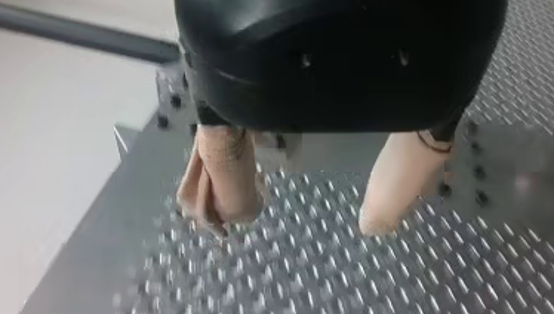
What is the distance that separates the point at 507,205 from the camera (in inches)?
13.95

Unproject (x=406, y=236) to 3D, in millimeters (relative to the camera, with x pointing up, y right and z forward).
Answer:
(-59, 96, 330)

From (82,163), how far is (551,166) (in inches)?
15.56

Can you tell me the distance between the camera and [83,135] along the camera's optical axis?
0.382m

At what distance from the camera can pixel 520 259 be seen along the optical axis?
1.043 ft

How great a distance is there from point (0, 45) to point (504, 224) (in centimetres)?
49.4

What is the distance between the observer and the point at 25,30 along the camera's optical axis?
498 mm

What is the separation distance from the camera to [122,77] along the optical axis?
446 millimetres

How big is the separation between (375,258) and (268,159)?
12.0 centimetres

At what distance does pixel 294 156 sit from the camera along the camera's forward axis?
38.0 cm

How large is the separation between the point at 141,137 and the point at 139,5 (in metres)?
0.240

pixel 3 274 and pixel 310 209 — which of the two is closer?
pixel 3 274

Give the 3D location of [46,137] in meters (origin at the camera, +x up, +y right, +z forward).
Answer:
(0.016, -0.189, 0.377)

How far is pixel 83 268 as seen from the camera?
0.951ft

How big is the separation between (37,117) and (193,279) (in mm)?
213

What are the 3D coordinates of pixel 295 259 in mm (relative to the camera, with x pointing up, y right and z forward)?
(-71, 13, 307)

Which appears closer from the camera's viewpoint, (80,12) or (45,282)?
(45,282)

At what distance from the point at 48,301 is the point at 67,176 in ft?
0.346

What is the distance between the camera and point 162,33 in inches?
20.23

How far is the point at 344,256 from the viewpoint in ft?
1.025

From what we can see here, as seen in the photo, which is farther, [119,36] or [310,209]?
[119,36]

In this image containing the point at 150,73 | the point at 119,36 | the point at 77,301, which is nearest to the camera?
the point at 77,301

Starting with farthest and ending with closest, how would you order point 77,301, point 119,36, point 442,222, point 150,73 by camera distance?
1. point 119,36
2. point 150,73
3. point 442,222
4. point 77,301
